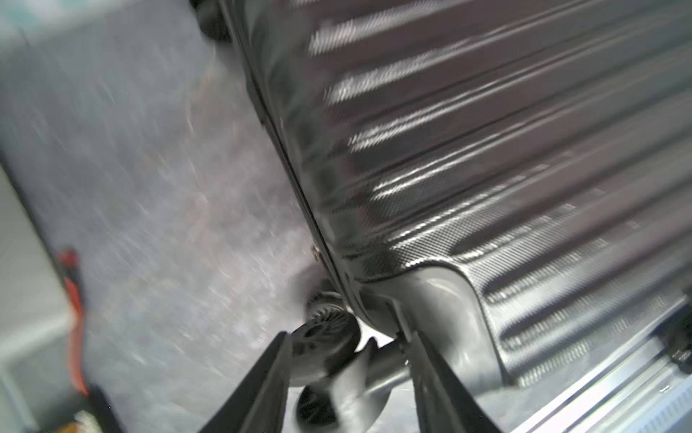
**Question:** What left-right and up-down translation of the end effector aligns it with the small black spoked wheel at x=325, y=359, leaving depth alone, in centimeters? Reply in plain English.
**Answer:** Needs 1.0cm left and 2.1cm down to point at the small black spoked wheel at x=325, y=359.

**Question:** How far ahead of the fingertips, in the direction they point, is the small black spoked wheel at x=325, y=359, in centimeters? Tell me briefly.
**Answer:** 1.0cm from the fingertips.

